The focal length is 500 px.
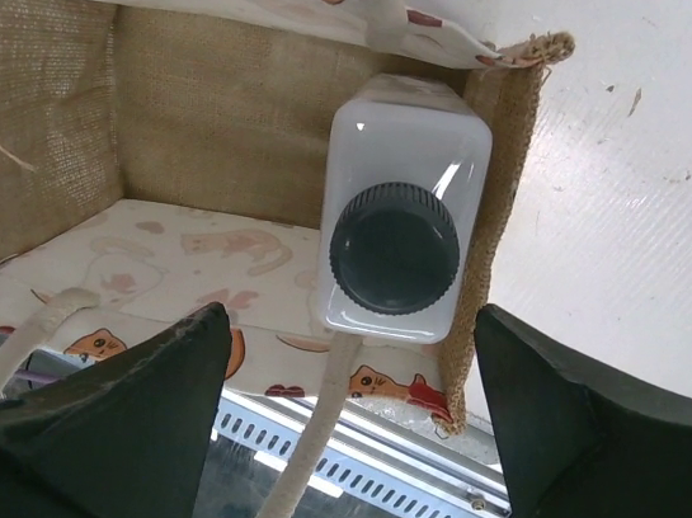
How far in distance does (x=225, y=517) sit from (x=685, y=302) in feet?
1.36

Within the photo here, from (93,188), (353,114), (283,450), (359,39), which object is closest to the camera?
(353,114)

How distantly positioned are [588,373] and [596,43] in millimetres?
236

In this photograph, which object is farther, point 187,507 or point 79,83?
point 79,83

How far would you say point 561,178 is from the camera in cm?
29.1

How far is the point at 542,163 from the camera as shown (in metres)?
0.29

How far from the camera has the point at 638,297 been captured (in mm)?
315

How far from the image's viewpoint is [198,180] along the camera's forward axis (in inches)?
12.52

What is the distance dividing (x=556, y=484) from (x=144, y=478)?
0.08m

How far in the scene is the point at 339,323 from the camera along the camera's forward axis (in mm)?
160

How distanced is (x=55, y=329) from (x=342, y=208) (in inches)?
5.19

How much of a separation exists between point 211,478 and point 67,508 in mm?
400

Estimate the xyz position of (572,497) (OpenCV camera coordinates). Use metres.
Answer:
(0.039, 0.041, 0.083)

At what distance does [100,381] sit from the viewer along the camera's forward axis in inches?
3.51

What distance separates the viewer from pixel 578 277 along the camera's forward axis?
314mm

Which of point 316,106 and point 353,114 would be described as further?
point 316,106

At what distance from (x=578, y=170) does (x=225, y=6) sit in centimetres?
21.6

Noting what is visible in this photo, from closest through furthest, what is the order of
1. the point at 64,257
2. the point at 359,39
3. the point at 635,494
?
the point at 635,494, the point at 64,257, the point at 359,39

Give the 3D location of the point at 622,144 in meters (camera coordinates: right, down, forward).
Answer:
(0.160, -0.066, 0.279)

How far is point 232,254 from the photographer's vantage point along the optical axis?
0.27m

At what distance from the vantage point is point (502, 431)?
4.85 inches

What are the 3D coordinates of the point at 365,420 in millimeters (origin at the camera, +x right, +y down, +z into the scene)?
(15, 126, 384)
